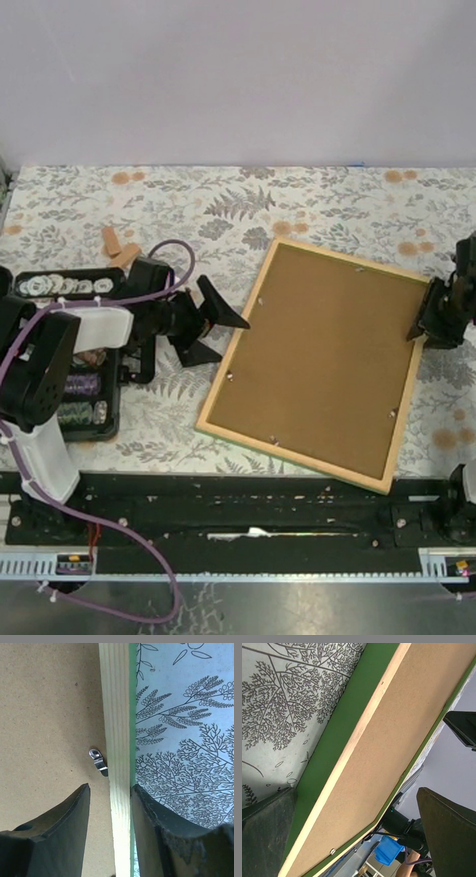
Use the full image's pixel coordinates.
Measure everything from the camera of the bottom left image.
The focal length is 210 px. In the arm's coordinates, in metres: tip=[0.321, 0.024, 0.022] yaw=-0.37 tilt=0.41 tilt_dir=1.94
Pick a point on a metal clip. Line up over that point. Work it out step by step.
Metal clip: pixel (98, 762)
Spot straight below the gripper: (113, 781)
Offset right in the picture ≈ -0.013 m
Offset up in the picture ≈ 0.011 m
Picture right, in the arm's axes = (cos(yaw), sin(yaw)) = (cos(-0.37), sin(-0.37)) = (0.932, -0.362)
Picture up, in the arm's axes = (-sin(yaw), cos(yaw)) = (0.362, 0.932)
Move = offset right · picture right + offset up · picture up = -0.013 · (0.932, -0.362) + 0.011 · (0.362, 0.932) = (-0.008, 0.015) m
New position = tip + move = (0.321, 0.024) + (-0.008, 0.015) = (0.313, 0.039) m
Distance to move = √((-0.008)² + 0.015²) = 0.017 m
Lined up before the move (within 0.02 m)? 0.017 < 0.02, so yes
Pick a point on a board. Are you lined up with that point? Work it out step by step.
Board: pixel (0, 716)
Spot straight below the gripper: (113, 781)
Offset right in the picture ≈ -0.094 m
Offset up in the picture ≈ 0.039 m
Picture right, in the arm's axes = (cos(yaw), sin(yaw)) = (cos(-0.37), sin(-0.37)) = (0.932, -0.362)
Picture up, in the arm's axes = (-sin(yaw), cos(yaw)) = (0.362, 0.932)
Move = offset right · picture right + offset up · picture up = -0.094 · (0.932, -0.362) + 0.039 · (0.362, 0.932) = (-0.073, 0.070) m
New position = tip + move = (0.321, 0.024) + (-0.073, 0.070) = (0.248, 0.094) m
Distance to move = √((-0.073)² + 0.070²) = 0.101 m
Lined up (within 0.02 m)? 0.101 ≥ 0.02, so no
